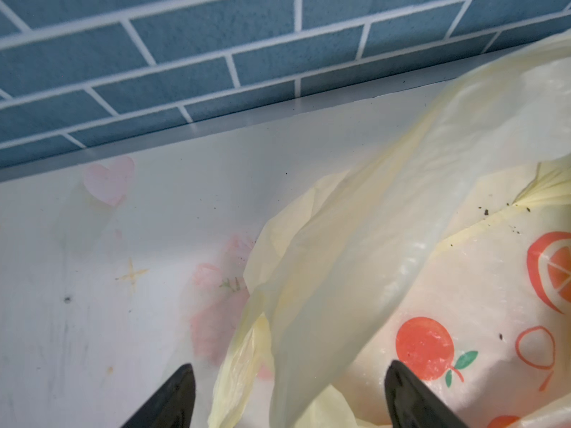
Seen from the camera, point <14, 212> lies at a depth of 24.3 cm.
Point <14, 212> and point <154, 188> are 13.9 cm apart.
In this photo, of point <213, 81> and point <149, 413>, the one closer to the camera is point <149, 413>.
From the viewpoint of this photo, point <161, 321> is 20.7 cm away.
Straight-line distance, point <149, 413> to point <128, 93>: 23.6 cm.
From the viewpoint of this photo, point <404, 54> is 23.6 cm away.
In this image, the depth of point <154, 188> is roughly 23.7 cm.
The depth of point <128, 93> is 21.9 cm.
